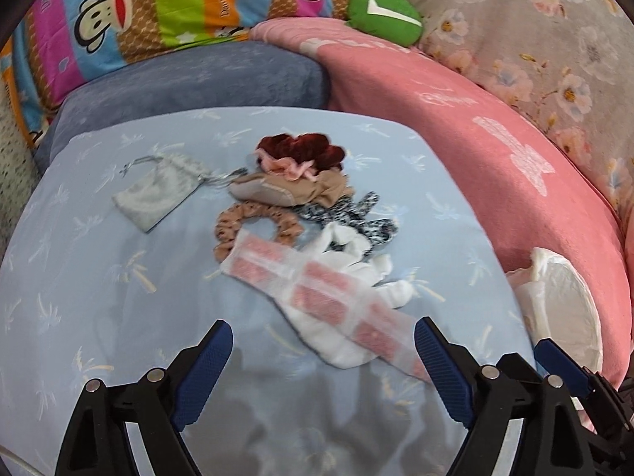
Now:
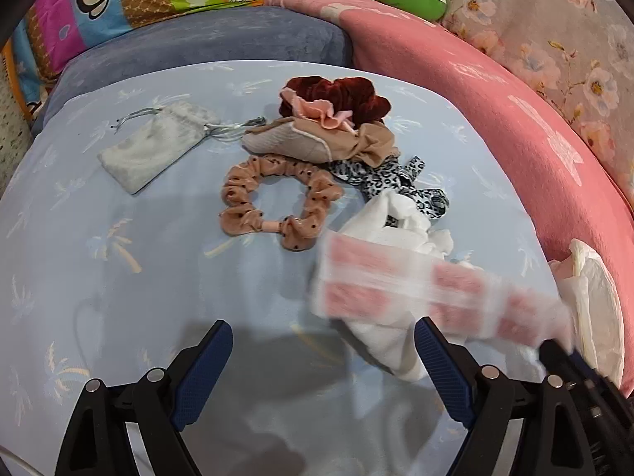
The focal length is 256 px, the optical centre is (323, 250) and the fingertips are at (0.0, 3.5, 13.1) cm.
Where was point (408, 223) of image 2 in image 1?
[350, 247]
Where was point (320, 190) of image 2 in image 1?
[286, 229]
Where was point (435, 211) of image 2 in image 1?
[383, 237]
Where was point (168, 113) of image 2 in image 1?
[168, 163]
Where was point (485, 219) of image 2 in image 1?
[434, 239]
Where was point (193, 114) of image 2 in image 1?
[189, 165]
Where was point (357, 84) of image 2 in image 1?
[315, 139]
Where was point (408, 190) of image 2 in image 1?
[357, 222]
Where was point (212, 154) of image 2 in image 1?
[205, 200]
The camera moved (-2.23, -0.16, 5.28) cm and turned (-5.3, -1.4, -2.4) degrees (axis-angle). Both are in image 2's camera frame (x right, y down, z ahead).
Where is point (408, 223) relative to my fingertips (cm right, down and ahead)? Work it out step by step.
Same point in image 1: (350, 247)
Lens distortion: small
With the camera's turn undone = (350, 247) rotated by (5.3, 1.4, 2.4) degrees = (357, 224)
Disparity in x = 357 - 408 = -51 px
Pixels from centre = 357 - 323 = 34 px
Depth = (focal length * move right - pixels from centre * move ahead) / disparity = (256 * (-2.23) - 34 * 5.28) / (-51) = (-570.88 - 179.52) / (-51) = -750.4 / (-51) = 14.7 cm
Right of the camera: about 5.1 cm
Down from the camera: about -1.7 cm
From the fingertips = (right, down, depth) - fingertips = (5.1, -1.7, 14.7) - (0.0, 3.5, 13.1) = (5.1, -5.2, 1.6) cm
If I closed now, would that point be between the fingertips? no
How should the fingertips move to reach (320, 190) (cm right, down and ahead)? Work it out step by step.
Same point in image 1: (286, 229)
Lens distortion: small
With the camera's turn undone = (286, 229) rotated by (5.3, 1.4, 2.4) degrees = (293, 204)
Disparity in x = 293 - 320 = -27 px
Pixels from centre = 293 - 323 = -30 px
Depth = (focal length * move right - pixels from centre * move ahead) / disparity = (256 * (-2.23) - (-30) * 5.28) / (-27) = (-570.88 - (-158.4)) / (-27) = -412.48 / (-27) = 15.3 cm
Right of the camera = (x - centre x) * depth / focal length = (320 - 323) * 15.3 / 256 = -0.2 cm
Down from the camera = (y - centre y) * depth / focal length = (190 - 250) * 15.3 / 256 = -3.6 cm
From the fingertips = (right, down, depth) - fingertips = (-0.2, -3.6, 15.3) - (0.0, 3.5, 13.1) = (-0.2, -7.1, 2.2) cm
If I closed now, would that point be between the fingertips? no
